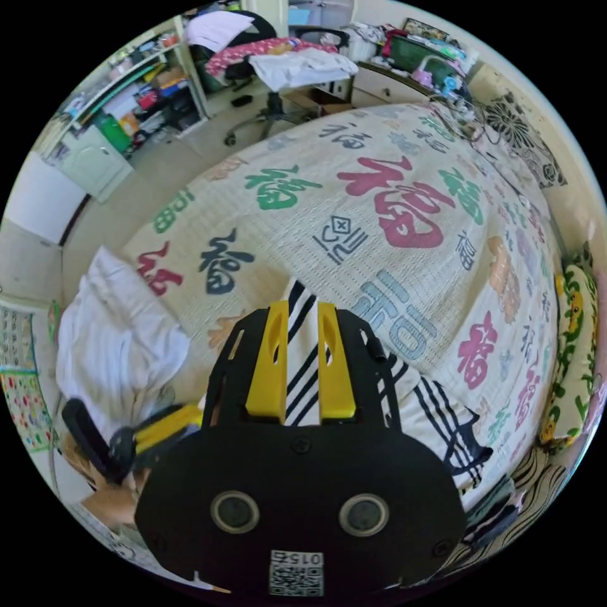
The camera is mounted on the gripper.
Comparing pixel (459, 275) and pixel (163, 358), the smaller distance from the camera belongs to pixel (163, 358).
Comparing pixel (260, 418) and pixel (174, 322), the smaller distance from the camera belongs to pixel (260, 418).
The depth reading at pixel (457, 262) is 23.8 cm.
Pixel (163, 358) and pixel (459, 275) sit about 49.5 cm from each other.
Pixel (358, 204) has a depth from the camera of 24.8 cm.
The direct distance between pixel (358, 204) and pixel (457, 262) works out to 20.6 cm.
